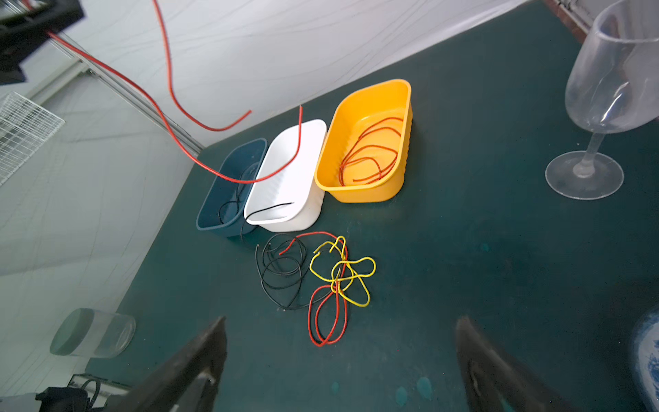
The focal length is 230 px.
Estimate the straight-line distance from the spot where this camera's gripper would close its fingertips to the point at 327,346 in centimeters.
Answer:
27.7

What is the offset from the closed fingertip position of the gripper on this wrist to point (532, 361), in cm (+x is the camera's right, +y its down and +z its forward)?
(18.9, 10.0, 13.3)

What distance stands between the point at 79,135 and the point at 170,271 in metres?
0.47

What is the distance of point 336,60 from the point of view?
2.135ft

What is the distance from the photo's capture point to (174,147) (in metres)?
0.90

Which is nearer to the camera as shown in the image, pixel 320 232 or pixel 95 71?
pixel 320 232

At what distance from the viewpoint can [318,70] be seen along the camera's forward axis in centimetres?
67.9

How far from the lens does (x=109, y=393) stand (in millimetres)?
485

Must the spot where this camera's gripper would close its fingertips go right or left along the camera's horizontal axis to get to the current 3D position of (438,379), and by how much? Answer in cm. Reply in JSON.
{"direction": "right", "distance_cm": 10.8}

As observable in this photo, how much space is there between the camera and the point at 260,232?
52.3cm

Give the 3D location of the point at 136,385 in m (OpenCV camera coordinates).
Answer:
(-0.413, 0.353, 0.466)

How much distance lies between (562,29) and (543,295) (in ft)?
1.50

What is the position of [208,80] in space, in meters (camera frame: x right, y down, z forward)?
(-0.420, -0.350, 0.733)

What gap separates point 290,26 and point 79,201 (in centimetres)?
73.3

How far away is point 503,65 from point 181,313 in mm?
815

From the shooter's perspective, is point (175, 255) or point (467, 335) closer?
point (467, 335)

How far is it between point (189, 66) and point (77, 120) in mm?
347

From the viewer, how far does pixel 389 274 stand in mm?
339

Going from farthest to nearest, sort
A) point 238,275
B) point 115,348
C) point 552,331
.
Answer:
1. point 115,348
2. point 238,275
3. point 552,331

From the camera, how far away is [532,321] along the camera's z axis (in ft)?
0.80

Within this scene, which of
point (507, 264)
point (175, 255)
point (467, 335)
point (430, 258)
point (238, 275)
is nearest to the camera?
point (467, 335)

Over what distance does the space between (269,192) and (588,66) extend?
20.36 inches

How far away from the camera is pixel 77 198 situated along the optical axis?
64.2 cm

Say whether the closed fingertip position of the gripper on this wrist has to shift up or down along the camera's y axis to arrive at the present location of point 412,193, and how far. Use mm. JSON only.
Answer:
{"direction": "up", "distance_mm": 58}

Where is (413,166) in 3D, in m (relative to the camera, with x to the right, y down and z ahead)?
(0.130, -0.053, 0.415)

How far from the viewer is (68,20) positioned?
178 mm

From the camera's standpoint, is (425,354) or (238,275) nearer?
(425,354)
